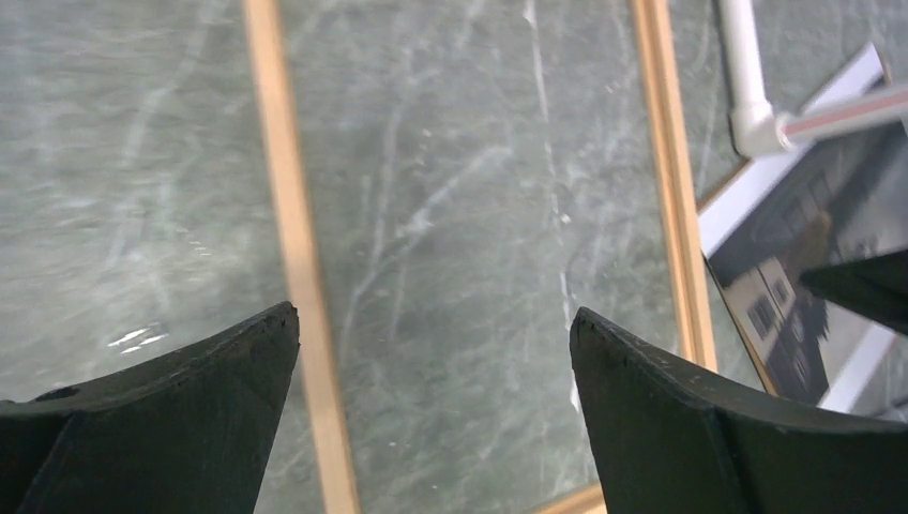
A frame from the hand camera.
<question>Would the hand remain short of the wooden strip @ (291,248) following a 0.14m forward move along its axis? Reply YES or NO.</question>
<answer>NO</answer>
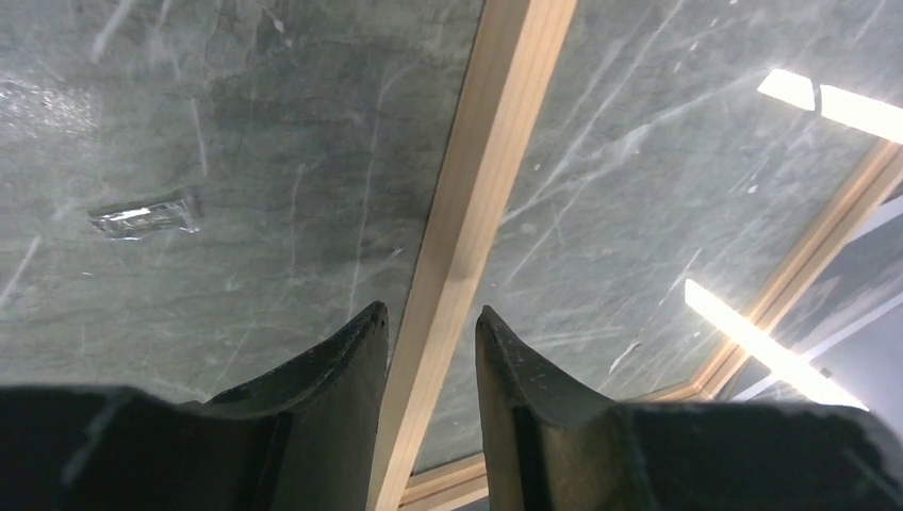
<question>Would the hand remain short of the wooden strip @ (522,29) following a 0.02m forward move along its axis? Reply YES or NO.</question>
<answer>YES</answer>
